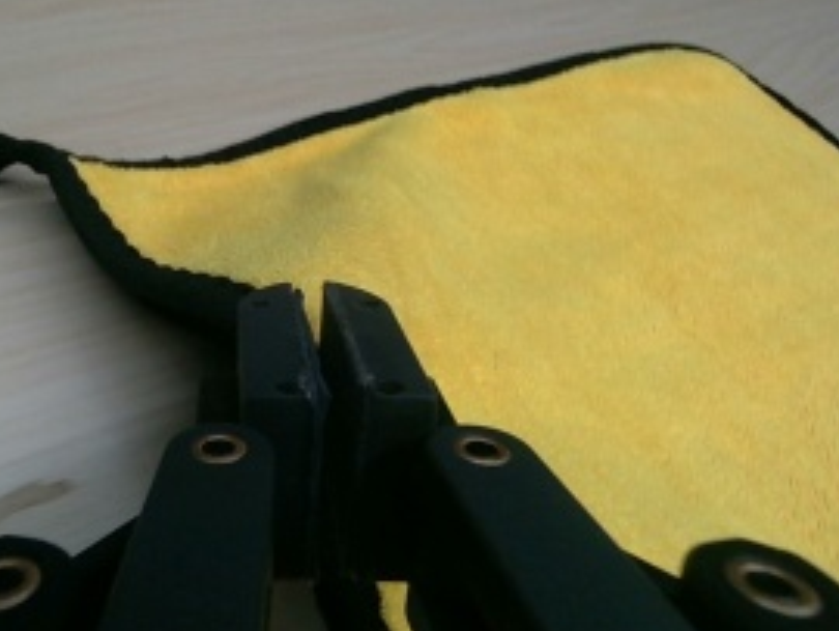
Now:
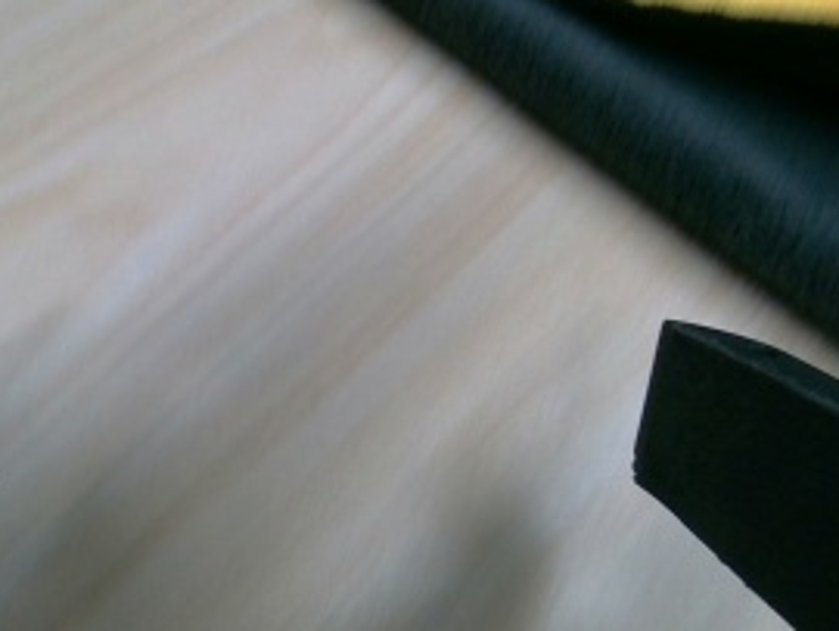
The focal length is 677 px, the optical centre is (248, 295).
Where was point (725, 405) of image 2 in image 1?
on the gripper
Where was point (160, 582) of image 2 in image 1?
out of view
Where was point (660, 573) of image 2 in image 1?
out of view
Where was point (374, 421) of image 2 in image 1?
out of view
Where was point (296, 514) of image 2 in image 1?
out of view
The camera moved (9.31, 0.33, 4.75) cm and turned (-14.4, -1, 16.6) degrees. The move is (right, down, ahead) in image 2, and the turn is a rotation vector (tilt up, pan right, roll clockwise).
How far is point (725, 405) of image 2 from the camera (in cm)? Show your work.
Match in image 1: it moves with the camera, so can't triangulate
Depth ≈ 7.4 cm
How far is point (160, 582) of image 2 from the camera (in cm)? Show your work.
Match in image 1: out of view, so can't triangulate
Depth ≈ 10.9 cm
